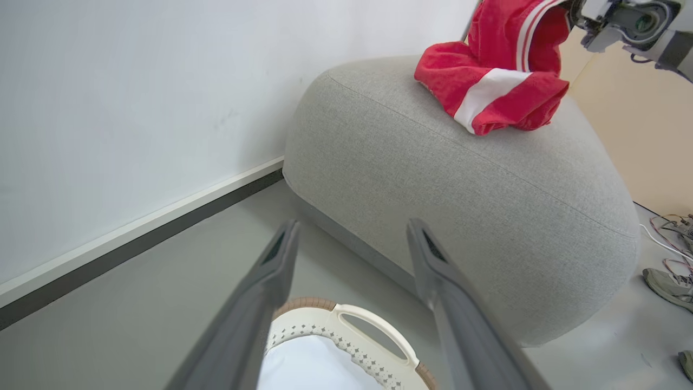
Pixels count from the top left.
[request] distance from camera to the basket located at <373, 325>? Tell me briefly.
[reply] Its depth is about 307mm.
[request] What's the distance from my viewpoint to the spot at pixel <342, 112>? Tell me briefly.
[reply] 406mm from the camera.
[request] Say the depth of the grey seat located at <461, 200>. Tell me briefly.
[reply] I'd say 352mm.
[request] quick q: the dark baseboard located at <141, 238> farther from cam than the spot at pixel <499, 164>?
[reply] yes
[request] Is the spot at pixel <416, 369> at less than 100mm from the camera?
[reply] no
